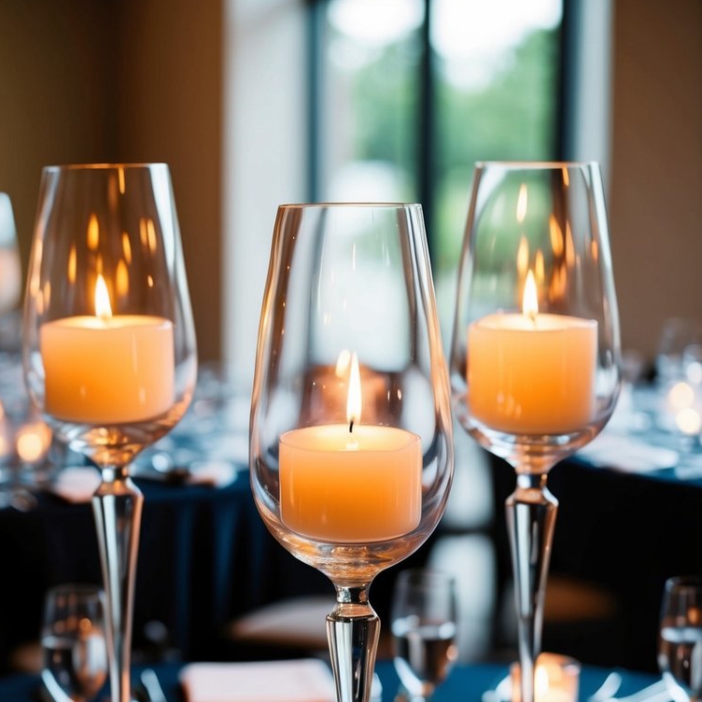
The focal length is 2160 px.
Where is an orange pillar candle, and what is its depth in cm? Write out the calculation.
Pixel: (532, 370)
Endpoints: (473, 322), (591, 419)
Size in the image = √((591 - 473)² + (419 - 322)²) = 153 px
True size ≈ 9.0 cm
Depth = focal length · true size / size in the image = 2160 · 9.0 / 153 = 127.1 cm
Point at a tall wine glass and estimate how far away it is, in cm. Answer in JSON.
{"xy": [353, 488], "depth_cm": 107.9}
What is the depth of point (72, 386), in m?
1.273
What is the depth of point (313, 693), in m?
1.474
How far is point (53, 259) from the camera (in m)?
1.279
